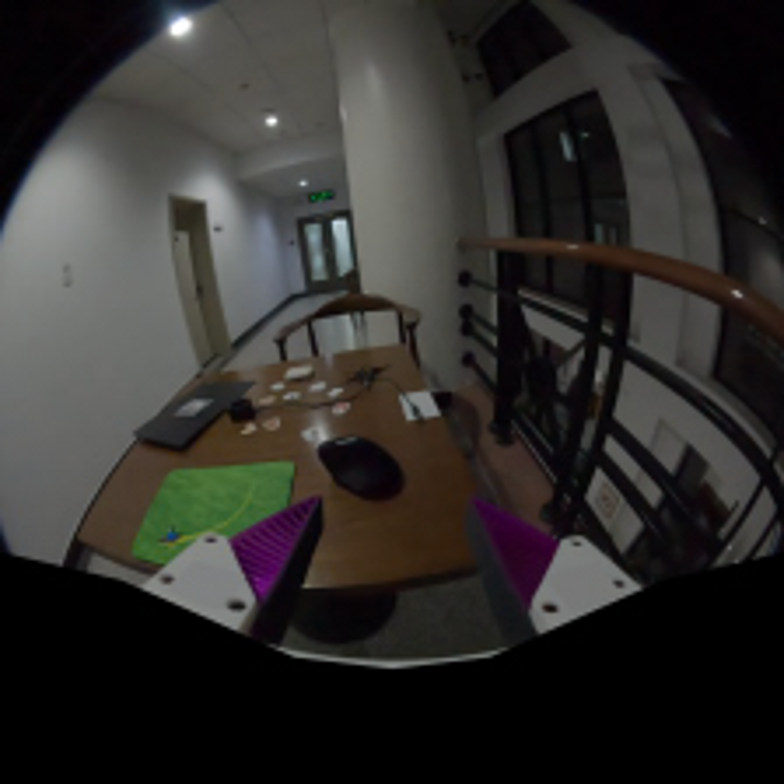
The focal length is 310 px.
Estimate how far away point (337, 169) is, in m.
4.302
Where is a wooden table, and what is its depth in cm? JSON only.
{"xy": [393, 526], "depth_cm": 33.2}
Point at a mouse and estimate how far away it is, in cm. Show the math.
Location: (362, 463)
Edges: (327, 469), (400, 469)
Size in pixels = 400 - 327 = 73 px
Physical size ≈ 9.6 cm
Distance from the camera = focal length · physical size / size in pixels = 310 · 9.6 / 73 = 40.8 cm
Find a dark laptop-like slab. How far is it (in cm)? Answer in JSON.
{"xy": [176, 421], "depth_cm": 58.0}
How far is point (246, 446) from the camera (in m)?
0.504
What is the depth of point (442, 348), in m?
1.739
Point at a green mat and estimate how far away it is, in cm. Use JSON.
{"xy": [211, 512], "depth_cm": 35.2}
